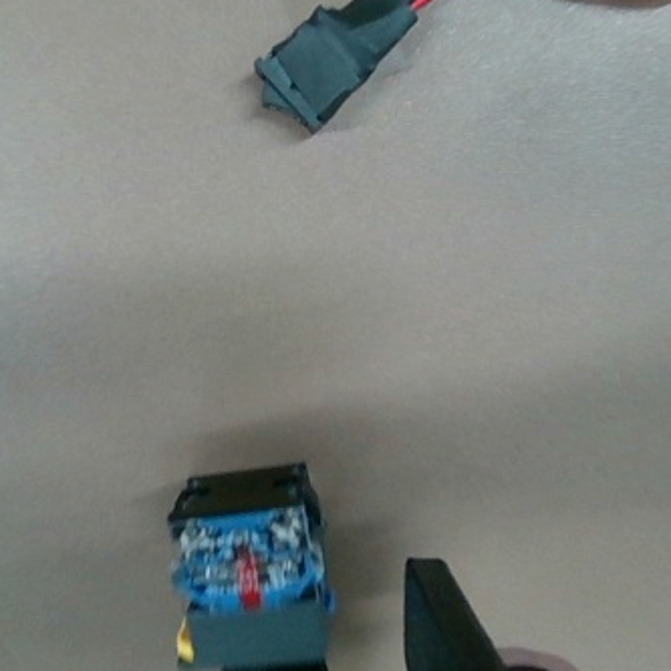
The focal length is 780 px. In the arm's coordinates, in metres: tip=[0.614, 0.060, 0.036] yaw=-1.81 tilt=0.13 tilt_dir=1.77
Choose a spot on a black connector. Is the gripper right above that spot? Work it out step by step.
Black connector: at (335, 65)
Spot straight below the gripper: (193, 538)
Gap right in the picture ≈ 0.032 m
Gap up in the picture ≈ 0.109 m
Picture right, in the arm's axes = (cos(yaw), sin(yaw)) = (cos(-1.81), sin(-1.81)) = (-0.237, -0.972)
Picture up, in the arm's axes = (-sin(yaw), cos(yaw)) = (0.972, -0.237)
Move = gap right × picture right + gap up × picture up = 0.032 × (-0.237, -0.972) + 0.109 × (0.972, -0.237) = (0.098, -0.057) m
New position = tip + move = (0.614, 0.060) + (0.098, -0.057) = (0.712, 0.003) m
Distance to move = √(0.098² + (-0.057)²) = 0.113 m
Lined up (within 0.02 m)? 0.113 ≥ 0.02, so no
